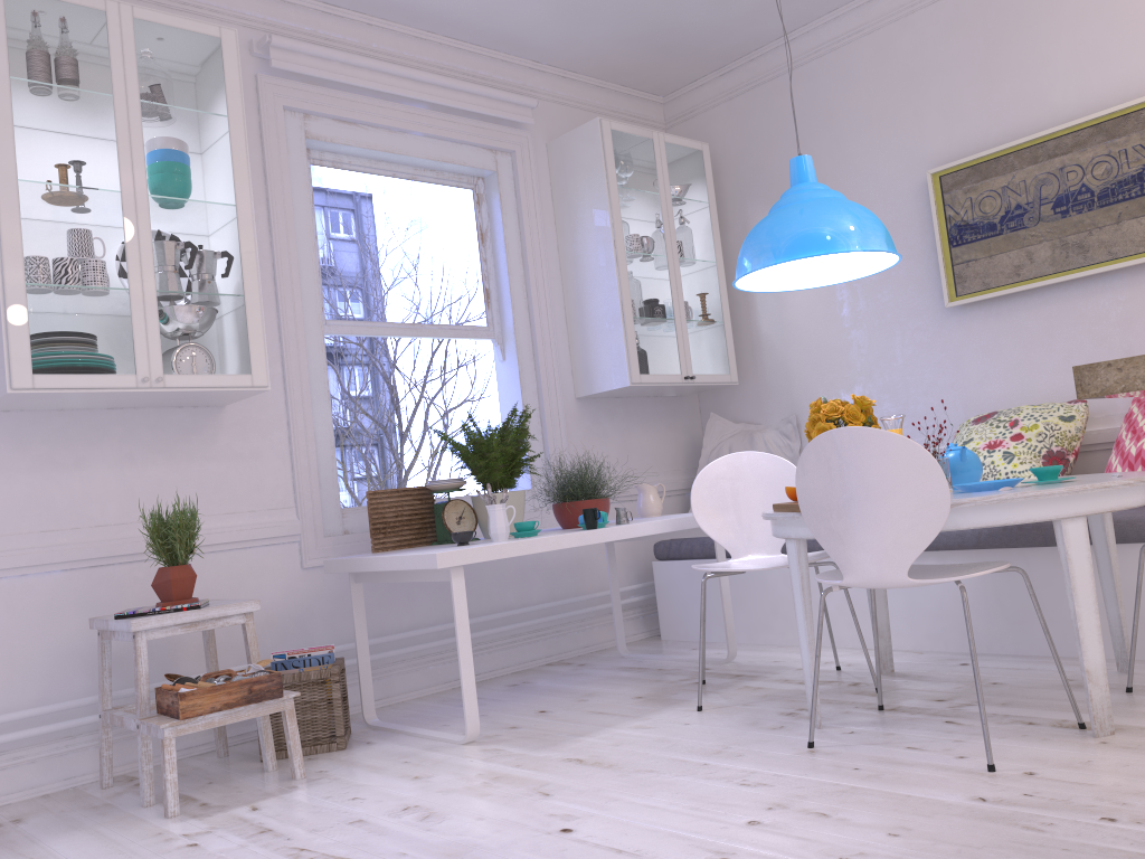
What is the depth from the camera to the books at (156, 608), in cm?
307.5
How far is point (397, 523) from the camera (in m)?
3.850
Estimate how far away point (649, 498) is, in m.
4.324
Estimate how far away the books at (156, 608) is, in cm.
307.6
